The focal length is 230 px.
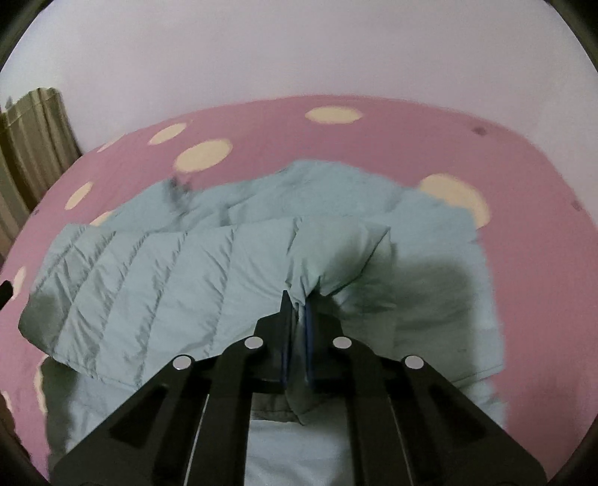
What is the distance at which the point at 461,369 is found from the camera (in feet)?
0.376

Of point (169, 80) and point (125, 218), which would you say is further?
point (169, 80)

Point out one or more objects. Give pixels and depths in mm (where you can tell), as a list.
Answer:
- bedspread [531,232]
- jacket [157,284]: 179 mm

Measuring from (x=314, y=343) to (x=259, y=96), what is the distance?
23.82 inches

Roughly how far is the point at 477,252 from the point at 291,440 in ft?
0.715

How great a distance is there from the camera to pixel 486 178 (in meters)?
0.278

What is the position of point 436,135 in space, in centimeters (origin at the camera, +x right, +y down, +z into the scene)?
(26.9, -21.0, 36.1)

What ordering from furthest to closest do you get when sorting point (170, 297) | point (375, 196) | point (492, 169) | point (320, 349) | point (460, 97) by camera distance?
1. point (460, 97)
2. point (492, 169)
3. point (375, 196)
4. point (170, 297)
5. point (320, 349)

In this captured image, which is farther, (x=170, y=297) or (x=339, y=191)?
(x=339, y=191)

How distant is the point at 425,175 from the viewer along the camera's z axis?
0.279 meters

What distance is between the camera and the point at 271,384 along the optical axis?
66 mm

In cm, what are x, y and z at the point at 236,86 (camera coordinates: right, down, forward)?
(-16.4, -40.4, 48.6)

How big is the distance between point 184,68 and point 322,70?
368 millimetres

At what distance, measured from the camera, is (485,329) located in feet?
0.422

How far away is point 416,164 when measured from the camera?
0.295 meters

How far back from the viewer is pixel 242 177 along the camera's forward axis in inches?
11.65

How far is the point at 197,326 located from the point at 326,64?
582 millimetres

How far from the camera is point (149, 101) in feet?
1.617
